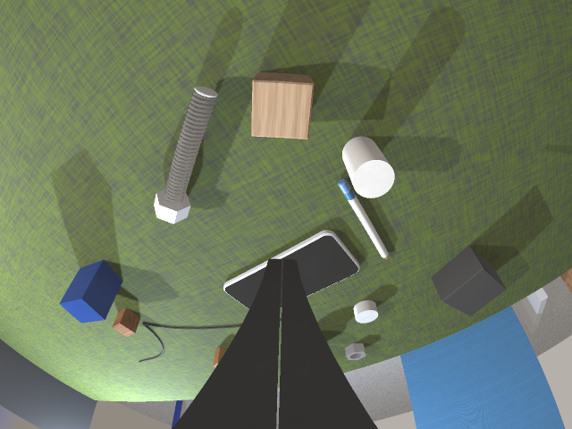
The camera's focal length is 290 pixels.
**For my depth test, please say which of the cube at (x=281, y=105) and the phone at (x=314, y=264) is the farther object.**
It would be the phone.

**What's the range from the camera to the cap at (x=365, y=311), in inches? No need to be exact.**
Approximately 14 inches.

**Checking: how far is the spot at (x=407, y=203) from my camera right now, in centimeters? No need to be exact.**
28 centimeters or so.

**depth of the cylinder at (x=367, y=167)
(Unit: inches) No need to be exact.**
Around 8 inches.

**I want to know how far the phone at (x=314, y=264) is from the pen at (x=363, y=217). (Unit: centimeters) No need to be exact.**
~8 centimeters

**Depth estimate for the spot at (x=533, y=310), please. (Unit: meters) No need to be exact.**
It's 1.35 meters away.

